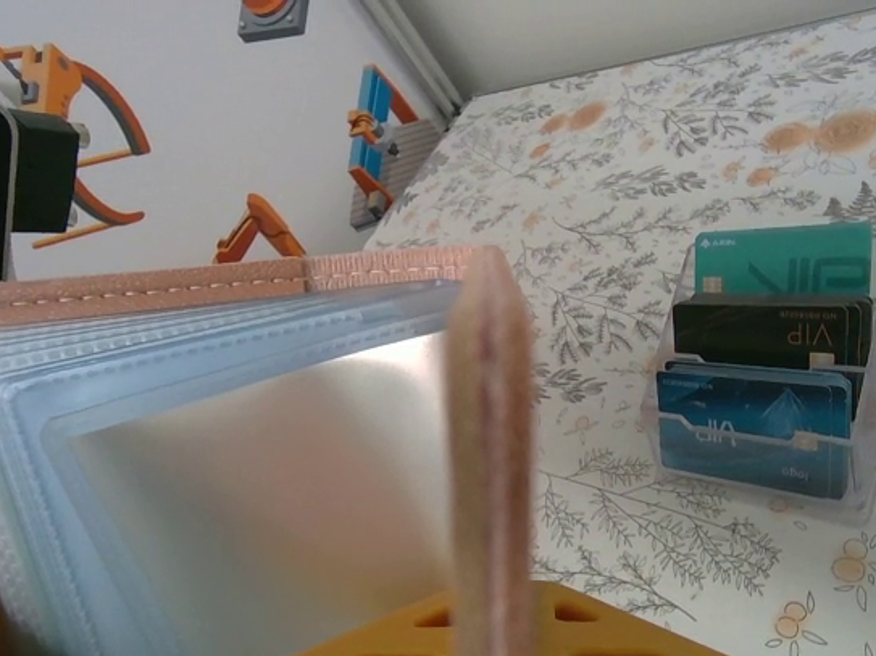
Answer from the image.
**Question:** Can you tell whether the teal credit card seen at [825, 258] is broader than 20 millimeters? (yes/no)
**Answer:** yes

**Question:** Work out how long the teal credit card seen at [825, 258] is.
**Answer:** around 84 millimeters

